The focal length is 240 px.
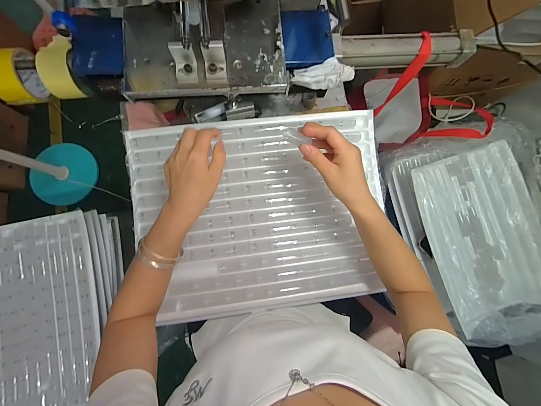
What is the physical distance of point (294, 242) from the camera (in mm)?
447

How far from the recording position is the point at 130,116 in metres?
0.562

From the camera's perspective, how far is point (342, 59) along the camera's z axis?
45.7 centimetres

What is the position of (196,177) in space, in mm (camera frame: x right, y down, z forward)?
(-96, -33, 317)

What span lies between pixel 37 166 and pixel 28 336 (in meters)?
0.660

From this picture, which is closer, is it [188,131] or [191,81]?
[188,131]

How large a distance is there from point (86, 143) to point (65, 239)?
0.731 metres

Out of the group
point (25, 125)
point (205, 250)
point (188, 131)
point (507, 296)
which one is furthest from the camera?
point (25, 125)

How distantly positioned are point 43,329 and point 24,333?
4.3 cm

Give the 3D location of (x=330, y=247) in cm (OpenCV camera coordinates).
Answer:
(11.1, 8.1, 45.0)

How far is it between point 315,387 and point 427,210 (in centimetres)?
59.0

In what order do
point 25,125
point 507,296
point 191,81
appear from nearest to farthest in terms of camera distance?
point 191,81
point 507,296
point 25,125

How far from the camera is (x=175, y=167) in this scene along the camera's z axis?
0.322 metres

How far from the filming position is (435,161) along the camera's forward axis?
721 millimetres

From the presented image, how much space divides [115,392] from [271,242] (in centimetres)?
28.0

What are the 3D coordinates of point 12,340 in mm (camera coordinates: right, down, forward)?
(-613, 327, 581)

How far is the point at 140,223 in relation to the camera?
0.429 metres

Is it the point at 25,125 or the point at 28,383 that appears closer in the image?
the point at 28,383

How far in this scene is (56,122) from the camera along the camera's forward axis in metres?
1.128

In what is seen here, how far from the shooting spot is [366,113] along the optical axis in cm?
47.6

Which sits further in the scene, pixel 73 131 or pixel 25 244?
pixel 73 131

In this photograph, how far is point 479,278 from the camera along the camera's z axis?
699mm

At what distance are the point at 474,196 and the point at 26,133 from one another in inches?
70.44
